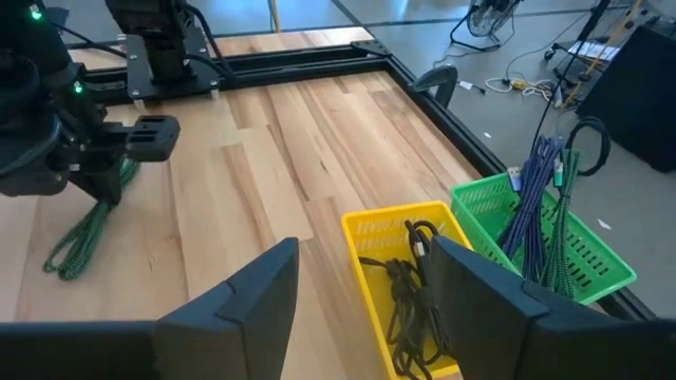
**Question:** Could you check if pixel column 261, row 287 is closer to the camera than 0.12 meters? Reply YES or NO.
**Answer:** YES.

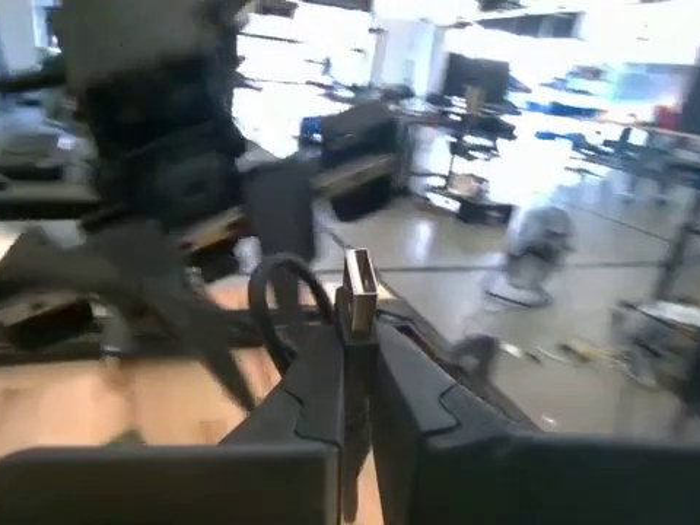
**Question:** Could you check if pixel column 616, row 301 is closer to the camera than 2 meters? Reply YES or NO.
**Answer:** NO.

